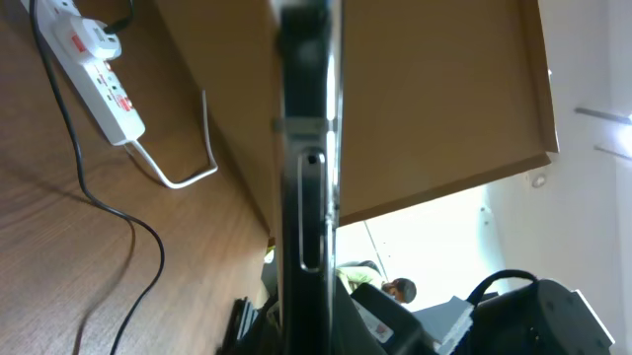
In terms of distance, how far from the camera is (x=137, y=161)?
46.4cm

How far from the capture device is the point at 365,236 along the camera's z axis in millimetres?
2703

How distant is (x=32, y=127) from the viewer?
0.32 meters

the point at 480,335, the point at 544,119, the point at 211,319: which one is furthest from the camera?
the point at 544,119

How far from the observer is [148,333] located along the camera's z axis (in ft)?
1.21

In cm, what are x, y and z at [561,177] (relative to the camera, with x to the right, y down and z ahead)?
(226.7, -0.3, 294.6)

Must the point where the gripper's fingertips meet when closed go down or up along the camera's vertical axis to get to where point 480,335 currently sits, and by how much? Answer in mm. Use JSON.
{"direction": "down", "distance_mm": 74}

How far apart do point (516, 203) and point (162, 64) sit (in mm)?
3248

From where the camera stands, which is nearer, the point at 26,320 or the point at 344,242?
the point at 26,320

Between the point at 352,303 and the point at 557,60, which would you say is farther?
the point at 557,60

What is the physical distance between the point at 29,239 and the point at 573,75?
3.47 metres

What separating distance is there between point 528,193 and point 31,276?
3.50 meters

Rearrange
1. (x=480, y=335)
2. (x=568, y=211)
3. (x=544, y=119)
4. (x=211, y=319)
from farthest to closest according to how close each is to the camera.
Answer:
(x=568, y=211), (x=544, y=119), (x=211, y=319), (x=480, y=335)

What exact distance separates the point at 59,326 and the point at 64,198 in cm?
12.5

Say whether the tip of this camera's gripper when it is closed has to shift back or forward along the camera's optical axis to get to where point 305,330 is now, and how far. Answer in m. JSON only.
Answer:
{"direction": "back", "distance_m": 0.029}

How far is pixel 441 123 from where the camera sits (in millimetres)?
810

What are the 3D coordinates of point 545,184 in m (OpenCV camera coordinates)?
(2.126, 0.061, 2.956)

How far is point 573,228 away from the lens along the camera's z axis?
10.152 feet

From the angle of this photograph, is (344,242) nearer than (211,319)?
No

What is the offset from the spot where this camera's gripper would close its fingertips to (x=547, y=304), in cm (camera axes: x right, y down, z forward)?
(14.3, 4.4, 10.1)

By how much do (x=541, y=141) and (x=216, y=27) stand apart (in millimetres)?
869

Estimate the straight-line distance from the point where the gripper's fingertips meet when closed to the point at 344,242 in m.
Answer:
2.66

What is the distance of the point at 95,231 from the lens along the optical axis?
34.9 centimetres

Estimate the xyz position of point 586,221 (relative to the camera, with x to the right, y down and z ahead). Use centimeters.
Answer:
(260.3, 41.8, 306.9)

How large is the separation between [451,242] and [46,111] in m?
3.11

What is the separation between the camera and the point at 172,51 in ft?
2.34

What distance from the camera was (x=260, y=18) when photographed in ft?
2.40
